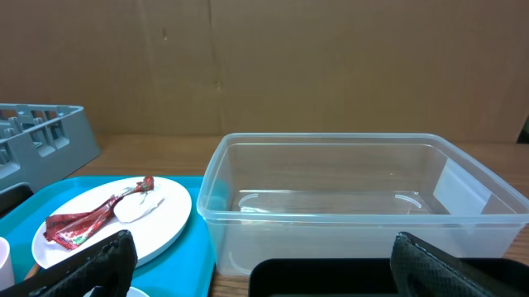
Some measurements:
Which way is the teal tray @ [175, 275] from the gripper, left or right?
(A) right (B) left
(B)
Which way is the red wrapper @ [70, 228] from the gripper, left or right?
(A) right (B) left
(B)
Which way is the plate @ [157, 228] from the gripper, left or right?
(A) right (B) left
(B)
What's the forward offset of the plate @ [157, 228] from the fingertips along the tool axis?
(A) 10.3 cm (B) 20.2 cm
(B)
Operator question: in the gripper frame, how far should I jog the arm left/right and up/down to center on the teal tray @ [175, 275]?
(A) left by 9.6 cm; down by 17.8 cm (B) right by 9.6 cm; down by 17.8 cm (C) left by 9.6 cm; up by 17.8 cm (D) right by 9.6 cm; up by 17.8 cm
(A)
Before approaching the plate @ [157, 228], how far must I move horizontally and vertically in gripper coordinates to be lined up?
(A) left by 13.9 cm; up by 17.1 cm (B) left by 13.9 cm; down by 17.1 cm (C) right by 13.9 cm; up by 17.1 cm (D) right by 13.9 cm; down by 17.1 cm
(B)
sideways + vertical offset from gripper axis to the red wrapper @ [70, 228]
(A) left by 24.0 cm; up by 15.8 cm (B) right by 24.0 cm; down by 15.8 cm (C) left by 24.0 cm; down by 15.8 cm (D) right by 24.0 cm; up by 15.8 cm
(C)
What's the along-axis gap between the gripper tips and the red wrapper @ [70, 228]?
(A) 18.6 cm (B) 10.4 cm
(A)
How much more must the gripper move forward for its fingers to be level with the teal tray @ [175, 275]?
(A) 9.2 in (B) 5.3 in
(B)
